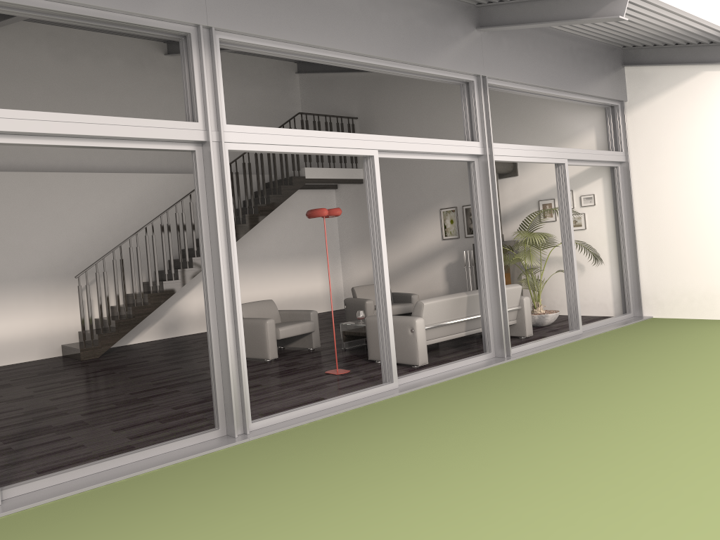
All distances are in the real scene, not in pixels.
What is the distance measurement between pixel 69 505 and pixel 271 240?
9.39 meters

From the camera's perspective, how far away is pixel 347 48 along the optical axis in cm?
549

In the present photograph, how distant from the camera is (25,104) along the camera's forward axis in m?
10.9

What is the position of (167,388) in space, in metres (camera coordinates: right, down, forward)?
(-2.08, 1.54, 6.73)

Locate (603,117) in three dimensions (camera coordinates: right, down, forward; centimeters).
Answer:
(356, -187, 910)

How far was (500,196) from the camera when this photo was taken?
34.7 ft

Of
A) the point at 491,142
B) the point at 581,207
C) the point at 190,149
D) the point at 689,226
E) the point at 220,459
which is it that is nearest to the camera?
the point at 220,459

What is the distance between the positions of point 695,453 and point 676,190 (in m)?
5.71

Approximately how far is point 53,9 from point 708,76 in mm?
7618

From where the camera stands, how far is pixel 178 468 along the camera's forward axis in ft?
13.3

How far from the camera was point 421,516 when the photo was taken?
10.0ft

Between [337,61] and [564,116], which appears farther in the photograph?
[564,116]

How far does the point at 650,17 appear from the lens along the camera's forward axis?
21.7 feet

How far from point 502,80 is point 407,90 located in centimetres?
524

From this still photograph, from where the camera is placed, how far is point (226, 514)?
328 centimetres

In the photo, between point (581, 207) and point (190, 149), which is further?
point (581, 207)

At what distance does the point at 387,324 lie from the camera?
5715 millimetres

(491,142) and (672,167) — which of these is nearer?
(491,142)

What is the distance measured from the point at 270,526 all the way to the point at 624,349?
194 inches

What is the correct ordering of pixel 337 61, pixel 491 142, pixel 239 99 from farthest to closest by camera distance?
pixel 239 99 → pixel 491 142 → pixel 337 61

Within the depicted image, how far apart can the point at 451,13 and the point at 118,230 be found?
7.10 metres

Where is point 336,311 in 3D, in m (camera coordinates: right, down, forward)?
(-0.51, 1.42, 13.44)

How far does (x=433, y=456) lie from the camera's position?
3880 millimetres
